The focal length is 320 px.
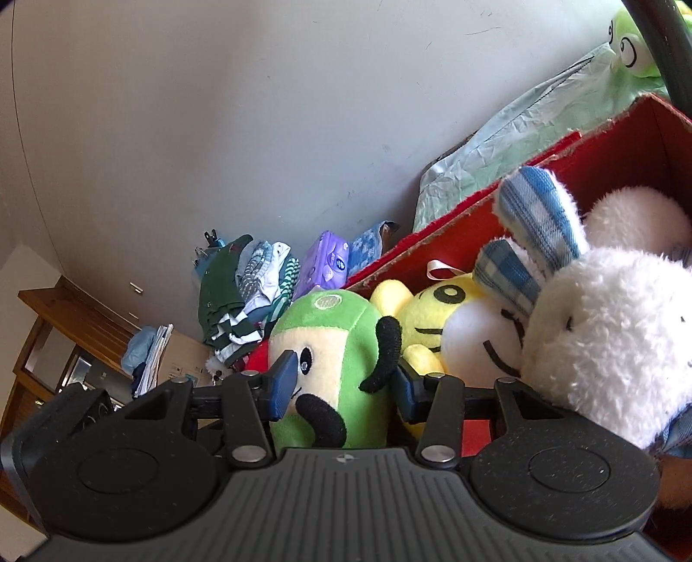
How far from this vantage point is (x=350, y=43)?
0.407m

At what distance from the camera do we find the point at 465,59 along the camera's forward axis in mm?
381

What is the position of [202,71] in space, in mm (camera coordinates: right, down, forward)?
(-280, -406, 483)

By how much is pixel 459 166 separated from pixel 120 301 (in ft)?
6.679

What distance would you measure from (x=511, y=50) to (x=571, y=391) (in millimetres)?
504

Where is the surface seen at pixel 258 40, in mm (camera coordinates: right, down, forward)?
(-151, -411, 421)

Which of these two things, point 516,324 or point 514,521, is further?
point 516,324

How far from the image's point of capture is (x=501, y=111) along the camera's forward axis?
15.59 inches

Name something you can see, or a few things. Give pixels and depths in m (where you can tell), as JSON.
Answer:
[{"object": "white rabbit", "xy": [606, 337], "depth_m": 0.058}, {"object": "yellow toy", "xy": [433, 311], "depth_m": 0.147}, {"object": "red box", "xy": [454, 208]}]

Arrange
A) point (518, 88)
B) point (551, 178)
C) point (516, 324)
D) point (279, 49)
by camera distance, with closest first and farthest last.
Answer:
1. point (551, 178)
2. point (516, 324)
3. point (518, 88)
4. point (279, 49)

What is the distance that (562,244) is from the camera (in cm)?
9.6

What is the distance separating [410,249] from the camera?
19.5cm

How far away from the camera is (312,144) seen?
0.584m

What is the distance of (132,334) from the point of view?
2.047 metres

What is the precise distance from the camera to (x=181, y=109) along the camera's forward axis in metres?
0.560

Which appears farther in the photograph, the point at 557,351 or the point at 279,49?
the point at 279,49

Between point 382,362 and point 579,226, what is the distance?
91 mm

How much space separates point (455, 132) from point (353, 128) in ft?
0.593
